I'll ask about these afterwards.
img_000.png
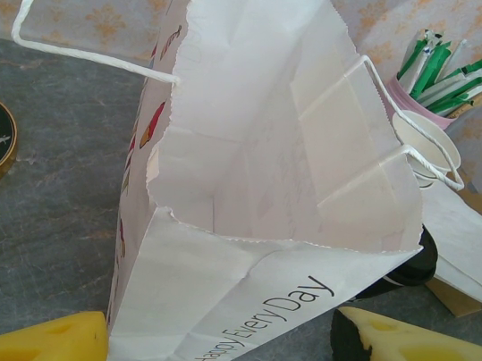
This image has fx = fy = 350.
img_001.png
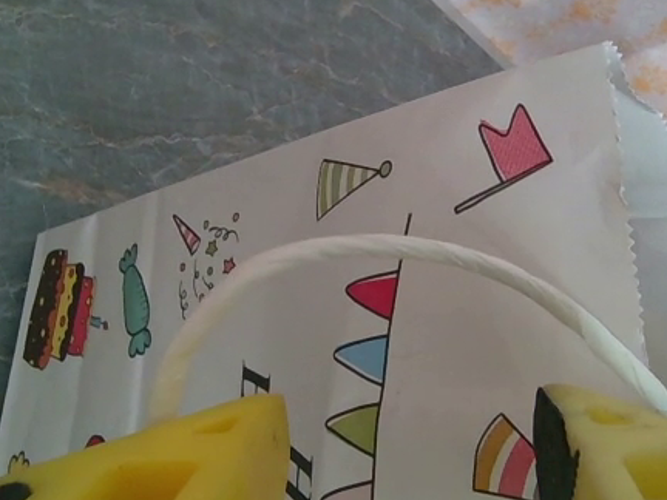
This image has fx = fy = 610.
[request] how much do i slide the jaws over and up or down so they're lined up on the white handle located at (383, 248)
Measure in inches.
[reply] Left 0.2 in / up 0.4 in
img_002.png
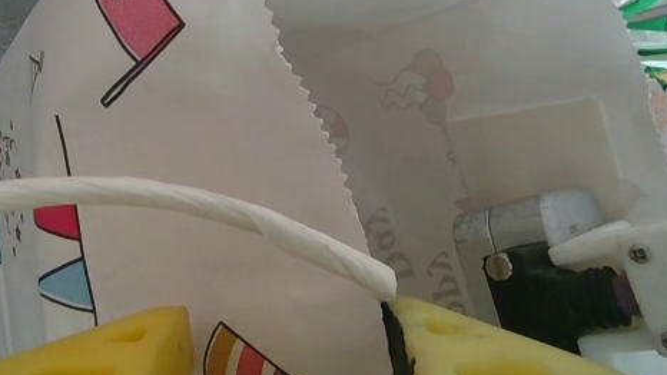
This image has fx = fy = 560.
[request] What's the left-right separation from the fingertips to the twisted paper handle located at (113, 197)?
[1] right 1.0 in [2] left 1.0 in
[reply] 2
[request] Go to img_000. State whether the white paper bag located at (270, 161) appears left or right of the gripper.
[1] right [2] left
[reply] 1
